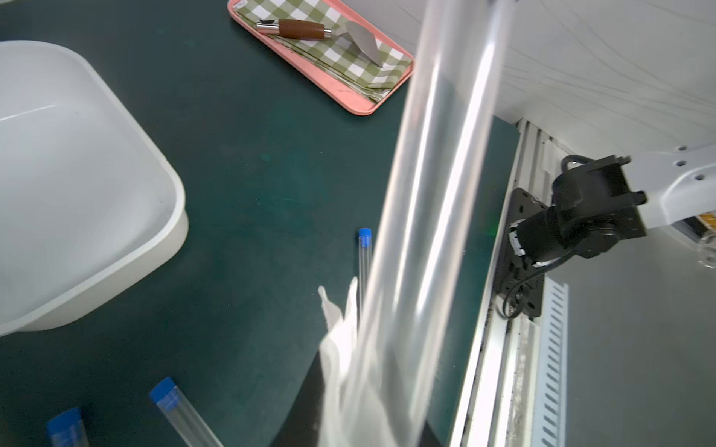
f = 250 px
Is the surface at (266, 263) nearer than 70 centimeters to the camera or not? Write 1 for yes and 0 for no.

1

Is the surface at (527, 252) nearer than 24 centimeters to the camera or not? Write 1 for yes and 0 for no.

0

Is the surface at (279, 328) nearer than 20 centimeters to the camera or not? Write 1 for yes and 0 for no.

0

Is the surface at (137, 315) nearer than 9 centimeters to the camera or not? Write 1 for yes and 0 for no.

0

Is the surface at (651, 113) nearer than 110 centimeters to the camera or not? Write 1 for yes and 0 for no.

1

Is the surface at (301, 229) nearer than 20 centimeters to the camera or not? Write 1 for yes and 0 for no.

0

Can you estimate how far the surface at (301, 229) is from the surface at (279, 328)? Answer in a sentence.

In the real scene, the surface at (279, 328) and the surface at (301, 229) are separated by 10.5 centimeters, point to point.

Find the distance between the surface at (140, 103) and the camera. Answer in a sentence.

The z-distance from the camera to the surface at (140, 103) is 30.8 centimeters.

